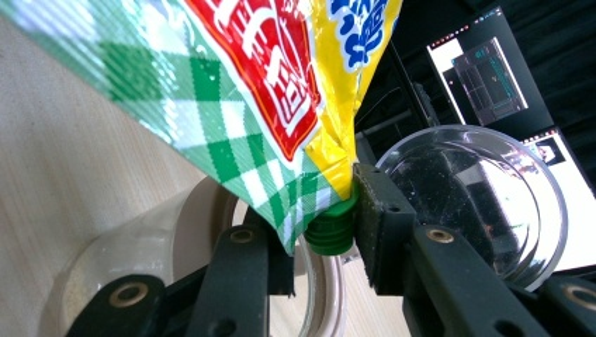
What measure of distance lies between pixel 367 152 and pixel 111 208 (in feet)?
5.665

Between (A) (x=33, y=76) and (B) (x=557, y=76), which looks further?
(B) (x=557, y=76)

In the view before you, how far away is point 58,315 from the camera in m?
0.123

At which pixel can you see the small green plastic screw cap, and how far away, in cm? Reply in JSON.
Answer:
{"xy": [331, 228], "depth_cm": 8.5}

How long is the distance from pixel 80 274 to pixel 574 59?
2658 mm

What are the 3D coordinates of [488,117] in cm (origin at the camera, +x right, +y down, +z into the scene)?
(102.4, -27.5, 162.9)

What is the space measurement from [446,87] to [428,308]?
1869mm

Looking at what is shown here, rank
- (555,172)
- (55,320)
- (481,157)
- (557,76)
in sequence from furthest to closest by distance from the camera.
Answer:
(557,76)
(555,172)
(481,157)
(55,320)

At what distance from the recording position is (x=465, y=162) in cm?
14.7

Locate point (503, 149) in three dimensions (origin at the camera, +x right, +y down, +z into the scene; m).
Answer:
(0.093, -0.009, 0.137)

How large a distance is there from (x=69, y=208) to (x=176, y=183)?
0.065 metres

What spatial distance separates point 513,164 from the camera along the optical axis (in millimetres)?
137

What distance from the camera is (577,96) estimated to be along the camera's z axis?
192.4 centimetres

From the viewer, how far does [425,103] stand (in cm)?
160.2

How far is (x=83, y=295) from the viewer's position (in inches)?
5.11

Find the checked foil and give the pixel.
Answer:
(232, 106)

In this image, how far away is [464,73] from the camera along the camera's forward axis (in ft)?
5.404

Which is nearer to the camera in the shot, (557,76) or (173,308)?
(173,308)

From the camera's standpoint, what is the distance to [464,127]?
0.141 m
